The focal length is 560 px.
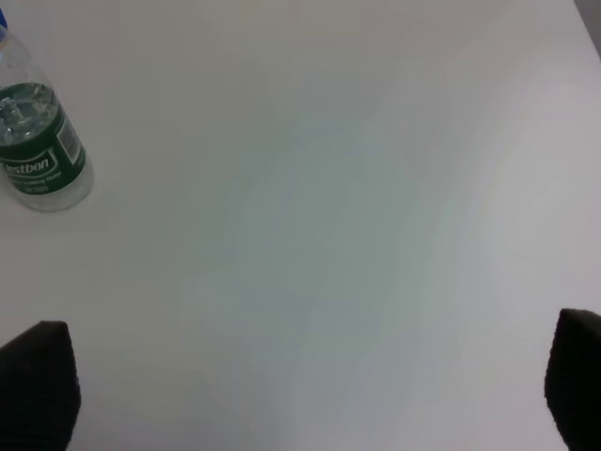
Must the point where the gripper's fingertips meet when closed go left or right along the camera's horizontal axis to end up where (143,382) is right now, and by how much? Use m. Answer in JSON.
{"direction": "left", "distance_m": 0.102}

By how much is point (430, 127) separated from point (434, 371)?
22.1 cm

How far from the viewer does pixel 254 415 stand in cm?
34.4

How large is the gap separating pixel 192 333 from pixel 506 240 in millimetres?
236

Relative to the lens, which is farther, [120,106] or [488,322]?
[120,106]

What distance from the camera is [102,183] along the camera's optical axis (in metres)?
0.457

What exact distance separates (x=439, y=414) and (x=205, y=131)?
296 mm

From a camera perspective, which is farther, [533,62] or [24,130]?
[533,62]

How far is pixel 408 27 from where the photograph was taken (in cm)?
57.1

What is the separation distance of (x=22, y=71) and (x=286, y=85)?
0.231 m

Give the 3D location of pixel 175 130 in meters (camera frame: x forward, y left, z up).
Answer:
(0.491, 0.106, 0.085)

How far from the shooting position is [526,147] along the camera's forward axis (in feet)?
1.558

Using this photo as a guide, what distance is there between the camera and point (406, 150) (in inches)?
18.65

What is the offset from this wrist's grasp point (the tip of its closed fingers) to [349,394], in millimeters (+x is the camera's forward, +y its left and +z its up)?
(232, -27, -71)

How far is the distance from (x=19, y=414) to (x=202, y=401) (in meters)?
0.264

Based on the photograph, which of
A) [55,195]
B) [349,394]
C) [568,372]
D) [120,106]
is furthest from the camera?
[120,106]

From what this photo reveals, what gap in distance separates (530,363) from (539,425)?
0.129ft

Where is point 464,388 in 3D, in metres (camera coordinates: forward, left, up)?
(0.354, -0.103, -0.099)

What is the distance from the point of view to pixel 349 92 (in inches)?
20.32

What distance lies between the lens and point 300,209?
43.8 centimetres

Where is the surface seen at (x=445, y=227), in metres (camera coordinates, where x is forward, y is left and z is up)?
(0.427, -0.111, 0.001)

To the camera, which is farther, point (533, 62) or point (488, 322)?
point (533, 62)

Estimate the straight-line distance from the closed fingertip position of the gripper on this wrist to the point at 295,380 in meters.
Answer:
0.246

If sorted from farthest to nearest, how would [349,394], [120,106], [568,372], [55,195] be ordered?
[120,106], [55,195], [349,394], [568,372]

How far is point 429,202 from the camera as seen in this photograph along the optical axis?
441 mm

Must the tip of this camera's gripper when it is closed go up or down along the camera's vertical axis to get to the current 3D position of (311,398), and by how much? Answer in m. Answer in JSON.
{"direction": "down", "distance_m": 0.074}

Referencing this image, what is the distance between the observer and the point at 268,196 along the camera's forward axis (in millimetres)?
447
